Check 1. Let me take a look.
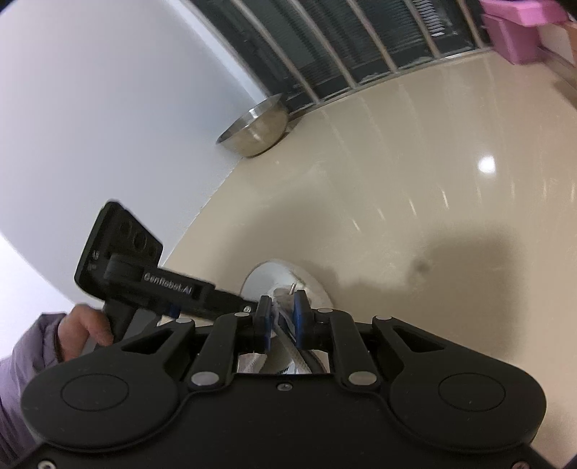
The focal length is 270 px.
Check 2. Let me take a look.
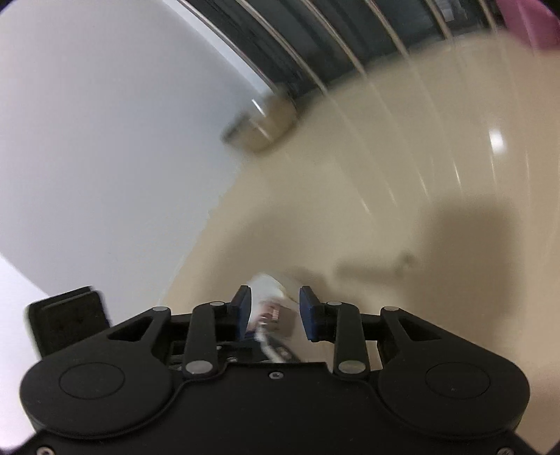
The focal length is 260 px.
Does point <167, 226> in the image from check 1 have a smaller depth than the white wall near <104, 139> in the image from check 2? no
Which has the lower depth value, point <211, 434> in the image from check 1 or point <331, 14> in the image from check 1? point <211, 434> in the image from check 1
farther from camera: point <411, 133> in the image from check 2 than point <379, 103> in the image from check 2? no
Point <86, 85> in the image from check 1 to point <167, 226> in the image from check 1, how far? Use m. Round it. roughly 0.46 meters
